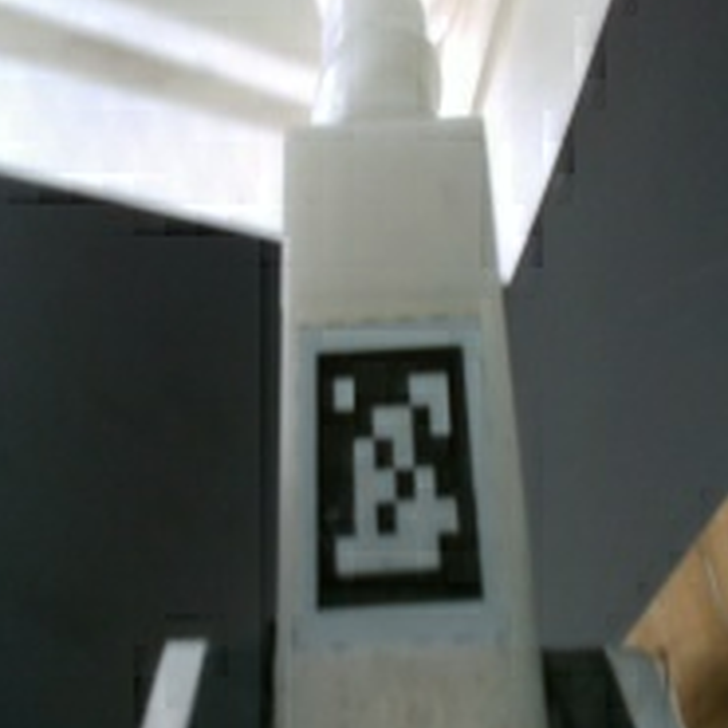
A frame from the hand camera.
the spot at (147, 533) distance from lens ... 281 millimetres
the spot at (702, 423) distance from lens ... 260 millimetres
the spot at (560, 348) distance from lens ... 236 millimetres
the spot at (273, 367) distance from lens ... 234 millimetres
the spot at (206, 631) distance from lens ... 322 millimetres
